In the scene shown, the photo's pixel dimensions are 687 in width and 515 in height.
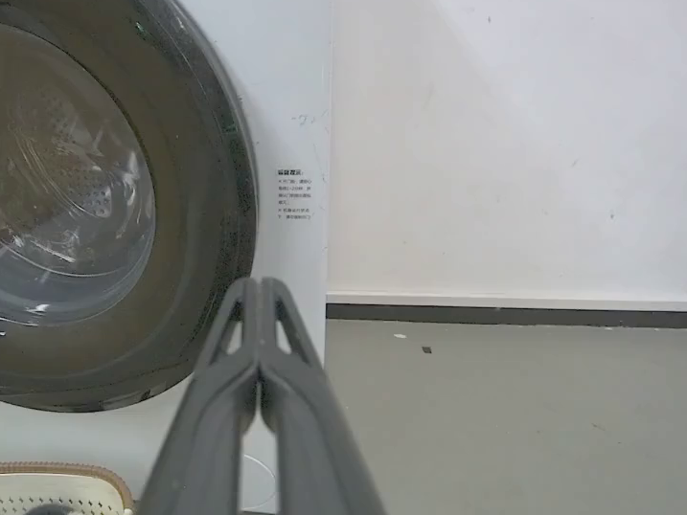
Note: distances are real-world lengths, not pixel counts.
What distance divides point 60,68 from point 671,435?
1.013 m

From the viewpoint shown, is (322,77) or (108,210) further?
(108,210)

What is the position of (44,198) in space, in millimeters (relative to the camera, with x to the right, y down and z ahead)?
(-322, -65, 459)

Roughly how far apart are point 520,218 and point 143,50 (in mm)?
847

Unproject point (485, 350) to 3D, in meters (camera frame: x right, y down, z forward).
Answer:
(0.283, 0.192, 1.026)

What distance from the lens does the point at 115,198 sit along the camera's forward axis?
45.6cm

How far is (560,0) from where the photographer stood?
0.848m

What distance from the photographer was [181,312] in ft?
1.415

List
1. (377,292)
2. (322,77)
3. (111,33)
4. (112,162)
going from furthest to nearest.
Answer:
(377,292) → (112,162) → (322,77) → (111,33)

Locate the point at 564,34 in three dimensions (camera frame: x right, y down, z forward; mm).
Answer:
(368, -377, 871)

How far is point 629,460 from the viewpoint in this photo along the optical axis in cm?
78.9

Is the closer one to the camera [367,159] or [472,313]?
[367,159]

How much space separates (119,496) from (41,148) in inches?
15.36

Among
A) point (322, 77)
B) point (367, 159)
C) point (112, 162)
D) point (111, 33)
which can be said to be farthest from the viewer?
point (367, 159)

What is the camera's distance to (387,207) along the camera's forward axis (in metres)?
0.986

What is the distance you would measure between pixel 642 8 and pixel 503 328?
63.3 cm

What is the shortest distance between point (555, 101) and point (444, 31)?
239 mm

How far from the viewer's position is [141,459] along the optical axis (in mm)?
561

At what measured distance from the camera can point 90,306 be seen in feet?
1.580

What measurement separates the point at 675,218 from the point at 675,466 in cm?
48.1

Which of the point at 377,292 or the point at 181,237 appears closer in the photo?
the point at 181,237

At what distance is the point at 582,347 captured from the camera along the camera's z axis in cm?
105.1

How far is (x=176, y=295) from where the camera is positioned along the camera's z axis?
42.6 centimetres
